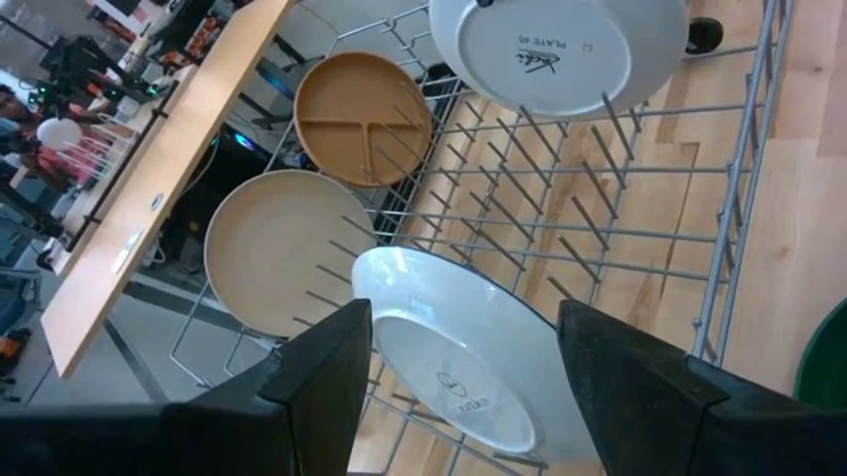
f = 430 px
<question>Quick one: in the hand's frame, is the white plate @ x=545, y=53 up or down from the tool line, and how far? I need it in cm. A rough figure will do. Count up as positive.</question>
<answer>8</answer>
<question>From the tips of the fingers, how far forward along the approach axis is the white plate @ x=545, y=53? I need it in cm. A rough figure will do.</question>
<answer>26</answer>
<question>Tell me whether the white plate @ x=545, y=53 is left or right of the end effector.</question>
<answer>right</answer>
